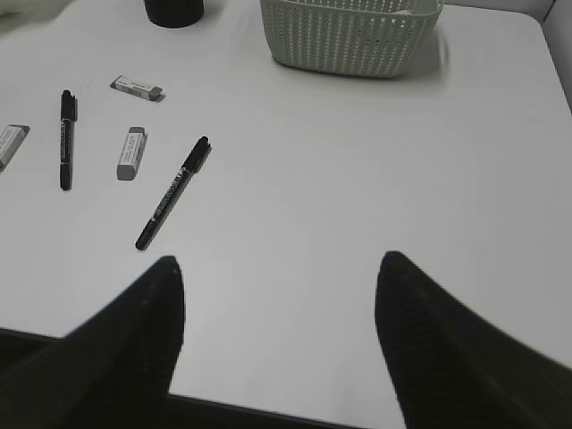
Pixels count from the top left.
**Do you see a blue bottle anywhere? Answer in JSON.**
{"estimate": false}

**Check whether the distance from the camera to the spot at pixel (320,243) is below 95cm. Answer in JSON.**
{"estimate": true}

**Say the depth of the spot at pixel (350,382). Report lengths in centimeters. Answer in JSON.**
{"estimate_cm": 31.3}

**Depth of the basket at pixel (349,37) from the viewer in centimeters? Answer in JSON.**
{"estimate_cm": 47.8}

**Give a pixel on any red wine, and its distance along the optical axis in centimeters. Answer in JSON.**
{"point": null, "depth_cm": null}

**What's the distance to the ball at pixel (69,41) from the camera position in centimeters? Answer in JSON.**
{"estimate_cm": null}

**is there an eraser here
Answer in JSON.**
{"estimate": true}

